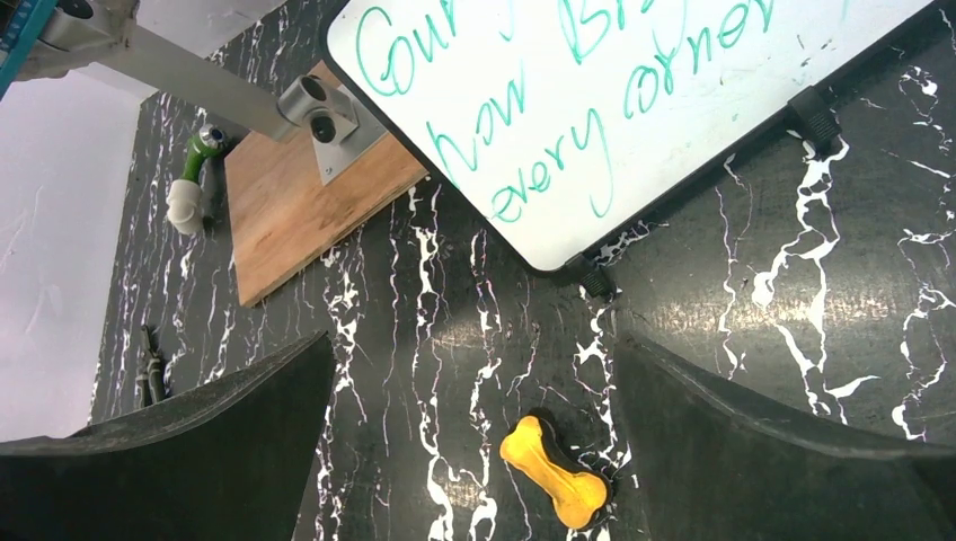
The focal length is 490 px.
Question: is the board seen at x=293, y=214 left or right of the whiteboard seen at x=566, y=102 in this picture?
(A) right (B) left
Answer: B

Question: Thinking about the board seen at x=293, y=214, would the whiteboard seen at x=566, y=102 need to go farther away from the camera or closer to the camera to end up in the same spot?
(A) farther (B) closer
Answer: A

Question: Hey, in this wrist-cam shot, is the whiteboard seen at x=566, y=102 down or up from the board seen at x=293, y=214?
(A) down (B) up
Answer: B

